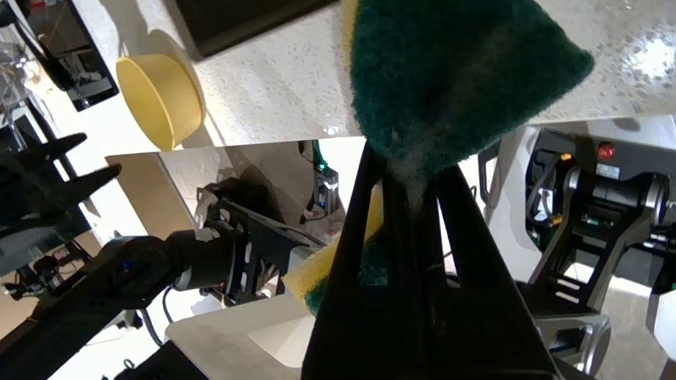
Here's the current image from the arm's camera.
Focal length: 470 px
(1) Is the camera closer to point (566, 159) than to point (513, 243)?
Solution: yes
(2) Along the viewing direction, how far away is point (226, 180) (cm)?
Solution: 281.5cm
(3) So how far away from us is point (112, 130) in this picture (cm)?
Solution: 90.5cm
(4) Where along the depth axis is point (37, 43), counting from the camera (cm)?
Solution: 96.4cm
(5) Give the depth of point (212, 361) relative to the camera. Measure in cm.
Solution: 34.2cm
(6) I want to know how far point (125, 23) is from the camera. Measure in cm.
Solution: 61.5cm
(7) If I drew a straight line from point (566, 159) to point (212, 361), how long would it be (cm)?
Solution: 88.3cm
